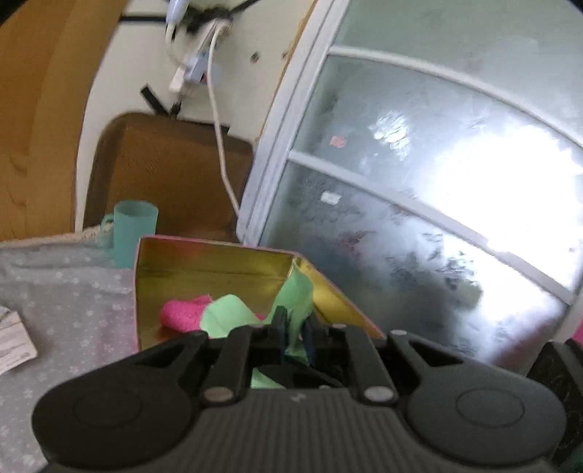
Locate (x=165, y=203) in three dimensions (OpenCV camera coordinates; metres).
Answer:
(-0.224, -0.075, 0.415)

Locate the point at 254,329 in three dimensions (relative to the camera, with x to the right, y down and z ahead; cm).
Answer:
(-1.6, 3.0, 9.5)

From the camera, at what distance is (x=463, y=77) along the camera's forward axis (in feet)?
1.099

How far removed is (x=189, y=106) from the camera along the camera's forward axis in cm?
38.7

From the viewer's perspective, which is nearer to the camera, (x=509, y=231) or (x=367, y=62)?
(x=509, y=231)

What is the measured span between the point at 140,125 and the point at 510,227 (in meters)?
0.597

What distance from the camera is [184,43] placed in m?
0.291

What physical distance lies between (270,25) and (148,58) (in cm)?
27.0

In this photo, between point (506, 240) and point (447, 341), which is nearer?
point (506, 240)

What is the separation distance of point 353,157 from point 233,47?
1.010 ft

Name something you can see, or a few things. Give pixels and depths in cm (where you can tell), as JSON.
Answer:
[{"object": "teal plastic cup", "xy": [135, 227], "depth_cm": 35.4}, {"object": "grey flower-print tablecloth", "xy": [66, 291]}, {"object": "fluffy hot-pink towel", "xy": [182, 316]}]

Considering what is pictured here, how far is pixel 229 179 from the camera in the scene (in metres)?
0.517

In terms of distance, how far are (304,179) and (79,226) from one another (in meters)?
0.418

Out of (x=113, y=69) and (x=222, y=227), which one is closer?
(x=113, y=69)

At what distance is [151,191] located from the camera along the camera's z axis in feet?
1.260

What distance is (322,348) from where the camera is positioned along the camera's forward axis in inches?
3.52

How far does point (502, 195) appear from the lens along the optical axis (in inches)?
13.34

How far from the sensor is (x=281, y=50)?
0.469 metres
